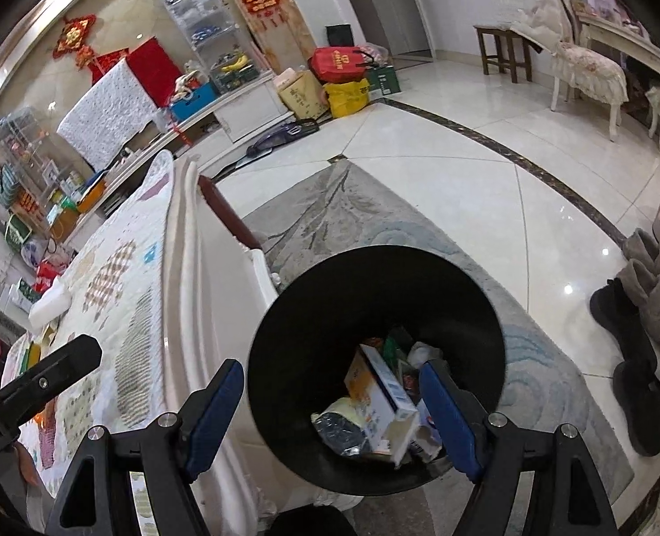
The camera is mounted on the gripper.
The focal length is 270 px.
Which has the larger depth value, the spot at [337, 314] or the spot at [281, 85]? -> spot at [281, 85]
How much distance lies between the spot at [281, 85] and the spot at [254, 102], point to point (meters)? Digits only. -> 0.21
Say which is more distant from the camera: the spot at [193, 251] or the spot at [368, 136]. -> spot at [368, 136]
